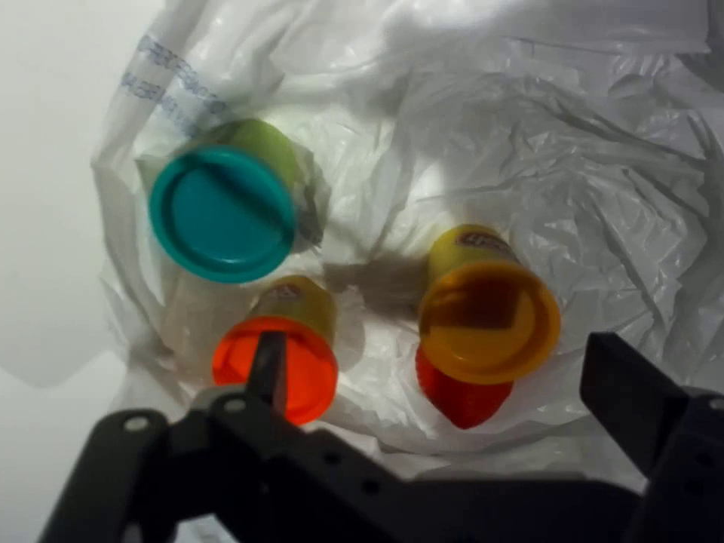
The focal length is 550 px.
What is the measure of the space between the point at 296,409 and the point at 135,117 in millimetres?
130

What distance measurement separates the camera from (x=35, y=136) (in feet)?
0.78

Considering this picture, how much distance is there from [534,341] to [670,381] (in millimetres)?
78

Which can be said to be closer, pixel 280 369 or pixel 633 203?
pixel 280 369

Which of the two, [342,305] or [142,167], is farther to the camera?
[342,305]

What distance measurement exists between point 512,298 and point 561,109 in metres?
0.08

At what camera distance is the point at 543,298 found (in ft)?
0.66

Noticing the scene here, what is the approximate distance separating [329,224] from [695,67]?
14.5 centimetres

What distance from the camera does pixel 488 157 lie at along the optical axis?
226 mm

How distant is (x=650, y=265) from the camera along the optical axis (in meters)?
0.25

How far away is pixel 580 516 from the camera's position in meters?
0.09

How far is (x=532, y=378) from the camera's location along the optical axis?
269mm

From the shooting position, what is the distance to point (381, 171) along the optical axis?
0.23 m

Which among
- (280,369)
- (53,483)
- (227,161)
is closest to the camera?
(280,369)

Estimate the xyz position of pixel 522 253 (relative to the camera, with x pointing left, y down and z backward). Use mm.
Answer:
(-69, -8, -245)

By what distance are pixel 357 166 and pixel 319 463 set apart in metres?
0.16

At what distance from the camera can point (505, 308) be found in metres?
0.21

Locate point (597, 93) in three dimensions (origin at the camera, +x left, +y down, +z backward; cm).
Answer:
(-8.8, -6.6, -21.3)

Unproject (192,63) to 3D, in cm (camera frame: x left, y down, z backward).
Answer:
(5.8, -7.1, -18.7)

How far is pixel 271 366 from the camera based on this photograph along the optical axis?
0.13 m

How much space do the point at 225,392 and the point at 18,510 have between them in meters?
0.36

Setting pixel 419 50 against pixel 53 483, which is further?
pixel 53 483

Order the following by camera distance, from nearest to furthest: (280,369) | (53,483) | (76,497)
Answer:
(76,497) → (280,369) → (53,483)
